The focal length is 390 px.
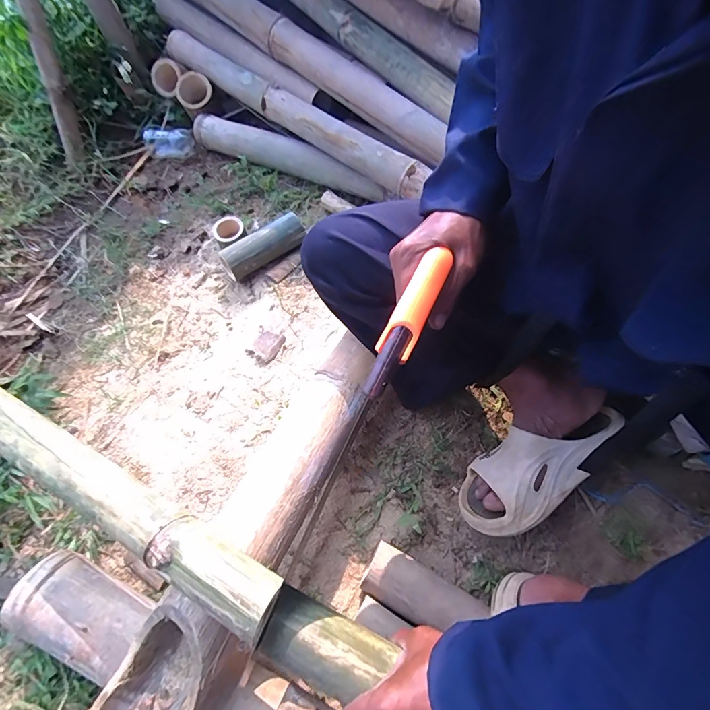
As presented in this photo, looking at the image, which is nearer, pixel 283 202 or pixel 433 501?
pixel 433 501

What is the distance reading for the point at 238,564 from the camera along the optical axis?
0.35 meters

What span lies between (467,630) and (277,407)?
0.41m

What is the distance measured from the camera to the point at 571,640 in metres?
0.25

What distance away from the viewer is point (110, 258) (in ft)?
2.59

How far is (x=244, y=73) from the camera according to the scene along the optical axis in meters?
0.81

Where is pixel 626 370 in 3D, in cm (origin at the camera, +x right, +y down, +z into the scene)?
(25.0, 1.4, 35.6)

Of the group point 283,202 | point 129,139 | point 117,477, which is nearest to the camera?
point 117,477

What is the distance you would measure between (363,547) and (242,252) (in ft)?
1.75

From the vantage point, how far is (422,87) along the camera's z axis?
70.1 cm

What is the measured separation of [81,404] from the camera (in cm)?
66.2

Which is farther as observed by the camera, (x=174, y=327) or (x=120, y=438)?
(x=174, y=327)

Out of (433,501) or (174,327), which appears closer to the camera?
(433,501)

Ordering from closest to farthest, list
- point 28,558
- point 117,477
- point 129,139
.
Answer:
point 117,477, point 28,558, point 129,139

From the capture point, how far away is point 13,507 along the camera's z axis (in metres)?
0.57

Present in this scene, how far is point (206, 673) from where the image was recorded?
36.2 cm

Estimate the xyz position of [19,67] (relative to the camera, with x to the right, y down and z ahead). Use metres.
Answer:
(-0.698, -0.600, 0.802)

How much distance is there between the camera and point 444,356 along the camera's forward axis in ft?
1.69

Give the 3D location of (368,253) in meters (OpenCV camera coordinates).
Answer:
(0.017, -0.125, 0.473)

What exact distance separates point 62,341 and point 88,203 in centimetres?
32.6

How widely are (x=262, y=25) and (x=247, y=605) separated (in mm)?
970

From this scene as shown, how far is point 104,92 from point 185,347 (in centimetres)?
64.7

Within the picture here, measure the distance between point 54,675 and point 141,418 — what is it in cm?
33.0
